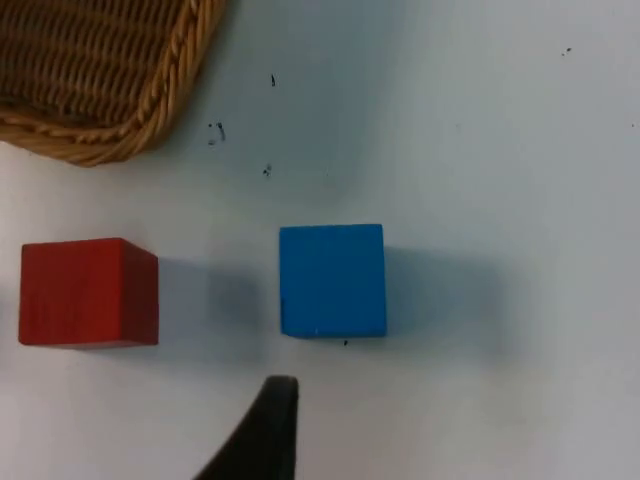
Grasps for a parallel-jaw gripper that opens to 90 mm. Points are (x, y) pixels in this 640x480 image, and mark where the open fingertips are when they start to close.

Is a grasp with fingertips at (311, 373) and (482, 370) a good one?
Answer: No

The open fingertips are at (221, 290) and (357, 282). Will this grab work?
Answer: No

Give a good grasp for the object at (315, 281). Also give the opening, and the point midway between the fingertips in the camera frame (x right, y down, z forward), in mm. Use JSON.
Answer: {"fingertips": [[269, 289], [407, 285]], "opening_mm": 71, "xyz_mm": [9, 15, 311]}

